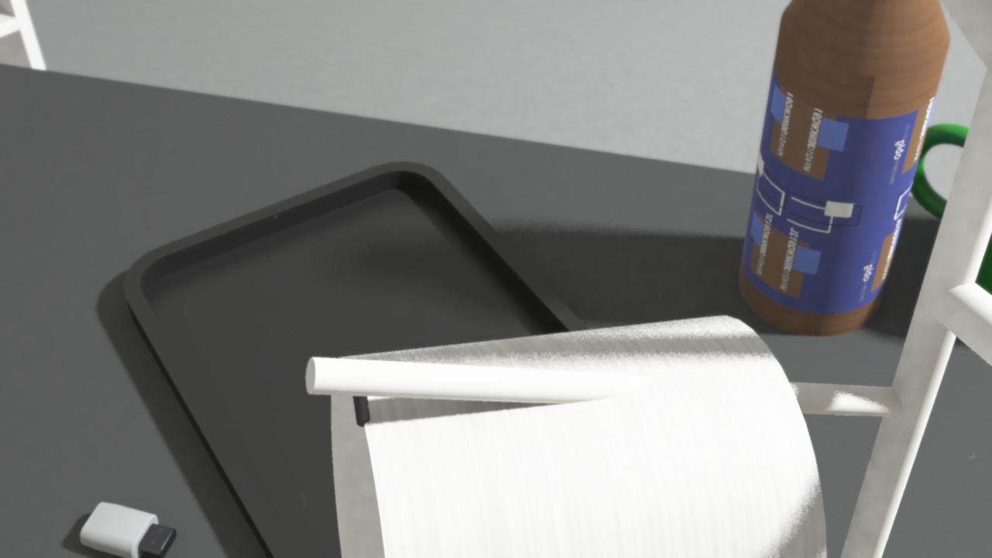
Q: is the plug at pixel [126, 532] nearer to camera compared to the surface at [221, 296]
A: yes
Q: is the surface at [626, 411] nearer to camera compared to the surface at [965, 127]
A: yes
Q: is the surface at [479, 463] nearer to camera compared to the surface at [591, 318]
A: yes
Q: What is the Euclidean distance between the surface at [626, 411] and the plug at pixel [126, 532]? (Unit: mm)
A: about 321 millimetres
Q: How far off is the surface at [965, 127] from the surface at [479, 463]? (Unit: mm)
A: about 438 millimetres
Q: Give me the range from the camera to the surface at [327, 227]. (Unit: mm)
A: about 642 millimetres
Q: Distance of the surface at [201, 150] from the lens? (Unit: mm)
A: about 696 millimetres
Q: Tell me how far it is between the surface at [221, 296] and the surface at [327, 227]. (Unit: mm)
A: about 68 millimetres
